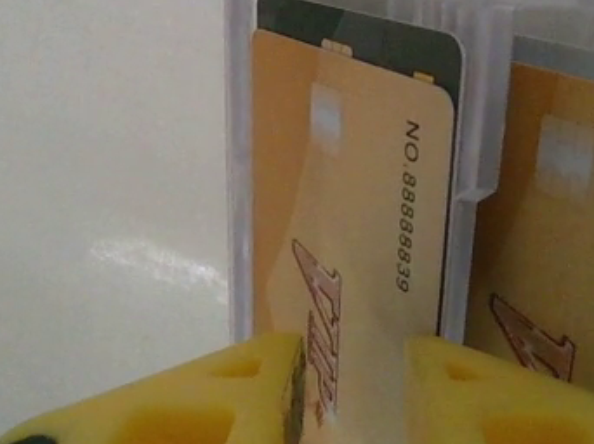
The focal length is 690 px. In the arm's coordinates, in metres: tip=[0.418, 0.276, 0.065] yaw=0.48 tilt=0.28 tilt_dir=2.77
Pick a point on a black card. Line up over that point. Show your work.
Black card: pixel (374, 35)
Going straight down, the gripper lands at: (363, 336)
Error right in the picture ≈ 0.001 m
Error up in the picture ≈ 0.045 m
Picture right, in the arm's axes = (cos(yaw), sin(yaw)) = (cos(0.48), sin(0.48)) = (0.887, 0.462)
Picture up, in the arm's axes = (-sin(yaw), cos(yaw)) = (-0.462, 0.887)
Move = error right × picture right + error up × picture up = 0.001 × (0.887, 0.462) + 0.045 × (-0.462, 0.887) = (-0.020, 0.040) m
Target = tip + move = (0.418, 0.276) + (-0.020, 0.040) = (0.398, 0.316) m
Length of the move = √((-0.020)² + 0.040²) = 0.045 m
Lined up already (within 0.02 m)? 0.045 ≥ 0.02, so no
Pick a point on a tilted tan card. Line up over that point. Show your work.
Tilted tan card: pixel (365, 208)
Going straight down, the gripper lands at: (363, 336)
Error right in the picture ≈ 0.000 m
Error up in the picture ≈ 0.020 m
Picture right, in the arm's axes = (cos(yaw), sin(yaw)) = (cos(0.48), sin(0.48)) = (0.887, 0.462)
Picture up, in the arm's axes = (-sin(yaw), cos(yaw)) = (-0.462, 0.887)
Move = error right × picture right + error up × picture up = 0.000 × (0.887, 0.462) + 0.020 × (-0.462, 0.887) = (-0.009, 0.018) m
Target = tip + move = (0.418, 0.276) + (-0.009, 0.018) = (0.409, 0.294) m
Length of the move = √((-0.009)² + 0.018²) = 0.02012 m
Lined up already (within 0.02 m)? 0.02012 ≥ 0.02, so no
